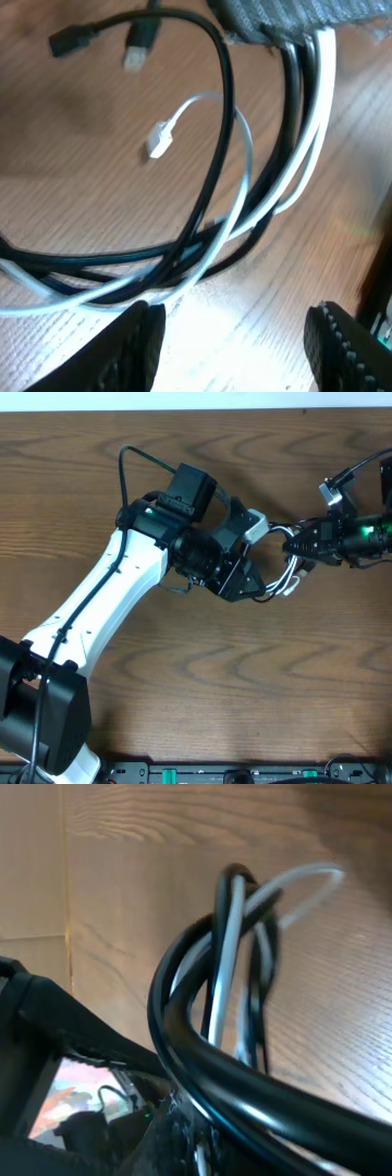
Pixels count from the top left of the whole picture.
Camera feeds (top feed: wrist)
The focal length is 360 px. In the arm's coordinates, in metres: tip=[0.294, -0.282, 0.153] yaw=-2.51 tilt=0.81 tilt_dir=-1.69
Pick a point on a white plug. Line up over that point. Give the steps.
White plug: at (159, 139)
Where the gripper would land: (88, 269)
Error right in the picture ≈ 0.044 m
Error up in the picture ≈ 0.091 m
Picture right, in the arm's axes = (cos(yaw), sin(yaw)) = (cos(-2.51), sin(-2.51)) = (-0.807, -0.590)
Picture up, in the arm's axes = (-sin(yaw), cos(yaw)) = (0.590, -0.807)
Move = error right × picture right + error up × picture up = 0.044 × (-0.807, -0.590) + 0.091 × (0.590, -0.807) = (0.018, -0.099) m
Goal = tip + move = (0.294, -0.282) + (0.018, -0.099) = (0.312, -0.381) m
Distance to move = √(0.018² + (-0.099)²) = 0.101 m
Lined up before moving (within 0.02 m)? 0.101 ≥ 0.02, so no
